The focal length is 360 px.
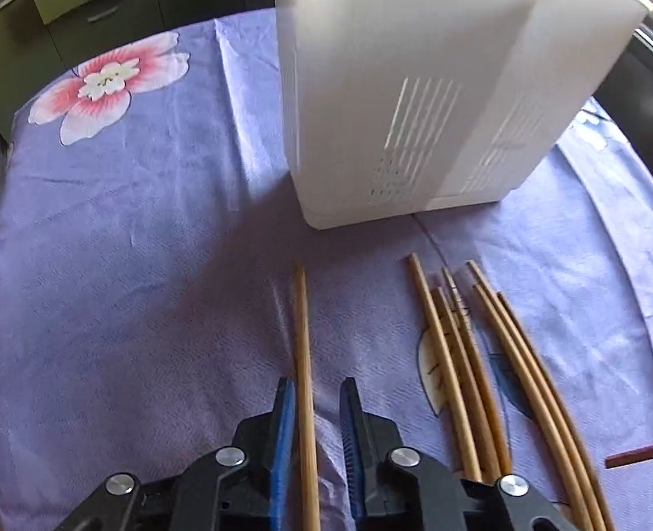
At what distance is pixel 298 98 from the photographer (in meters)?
0.109

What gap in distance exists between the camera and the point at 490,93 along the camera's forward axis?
11.1 cm

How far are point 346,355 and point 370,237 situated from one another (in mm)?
63

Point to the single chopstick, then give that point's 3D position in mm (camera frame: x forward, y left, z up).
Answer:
(304, 387), at (146, 9, -52)

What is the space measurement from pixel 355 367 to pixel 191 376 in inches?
2.93

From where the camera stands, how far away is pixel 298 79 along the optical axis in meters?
0.102

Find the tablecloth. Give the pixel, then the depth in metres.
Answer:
[134, 272], 0.166 metres

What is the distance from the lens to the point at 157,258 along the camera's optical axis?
0.170 m

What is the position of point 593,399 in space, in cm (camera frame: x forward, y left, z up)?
(15.2, -15.7, -7.2)

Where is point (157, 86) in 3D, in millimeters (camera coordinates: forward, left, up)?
(236, 133, 148)

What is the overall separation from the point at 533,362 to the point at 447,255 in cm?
7.3

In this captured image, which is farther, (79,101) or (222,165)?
(79,101)

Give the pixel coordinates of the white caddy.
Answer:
(434,98)

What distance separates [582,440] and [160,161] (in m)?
0.299

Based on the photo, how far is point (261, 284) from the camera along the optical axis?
16.8cm

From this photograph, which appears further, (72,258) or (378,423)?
(72,258)

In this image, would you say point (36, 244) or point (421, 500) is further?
point (36, 244)

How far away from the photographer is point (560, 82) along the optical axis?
10.7 centimetres

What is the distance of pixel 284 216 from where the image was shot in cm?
18.5

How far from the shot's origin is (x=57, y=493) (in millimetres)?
111
